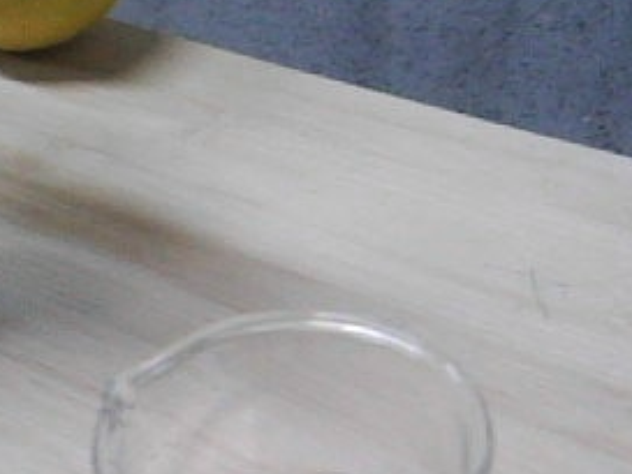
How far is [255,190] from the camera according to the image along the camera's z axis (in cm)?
30.7

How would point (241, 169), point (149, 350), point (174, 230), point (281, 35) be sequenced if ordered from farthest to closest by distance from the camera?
point (281, 35) > point (241, 169) > point (174, 230) > point (149, 350)

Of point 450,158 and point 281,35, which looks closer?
point 450,158

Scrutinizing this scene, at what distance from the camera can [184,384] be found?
0.571ft

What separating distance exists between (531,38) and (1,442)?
0.285 metres

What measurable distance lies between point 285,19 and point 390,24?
4.2 centimetres

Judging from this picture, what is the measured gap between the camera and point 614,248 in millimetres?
280

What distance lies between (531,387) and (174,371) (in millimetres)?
95

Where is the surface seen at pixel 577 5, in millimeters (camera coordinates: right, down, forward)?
(106, -93, 467)

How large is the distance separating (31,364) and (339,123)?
13.2cm

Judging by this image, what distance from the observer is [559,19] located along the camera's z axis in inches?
17.92

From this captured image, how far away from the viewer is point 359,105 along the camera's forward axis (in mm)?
349

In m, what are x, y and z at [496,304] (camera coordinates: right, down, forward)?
(0.042, 0.016, 0.261)

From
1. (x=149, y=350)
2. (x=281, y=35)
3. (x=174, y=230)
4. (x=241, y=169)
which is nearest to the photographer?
(x=149, y=350)

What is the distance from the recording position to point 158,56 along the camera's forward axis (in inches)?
14.99

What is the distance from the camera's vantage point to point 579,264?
27.4 cm

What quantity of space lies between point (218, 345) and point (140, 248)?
0.361 feet

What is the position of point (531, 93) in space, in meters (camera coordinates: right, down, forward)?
(0.075, -0.050, 0.399)

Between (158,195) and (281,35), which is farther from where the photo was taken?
(281,35)

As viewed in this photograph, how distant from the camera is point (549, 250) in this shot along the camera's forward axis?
11.01 inches

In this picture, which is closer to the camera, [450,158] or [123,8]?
[450,158]

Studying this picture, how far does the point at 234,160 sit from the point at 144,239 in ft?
0.147

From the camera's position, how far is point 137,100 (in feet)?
1.155
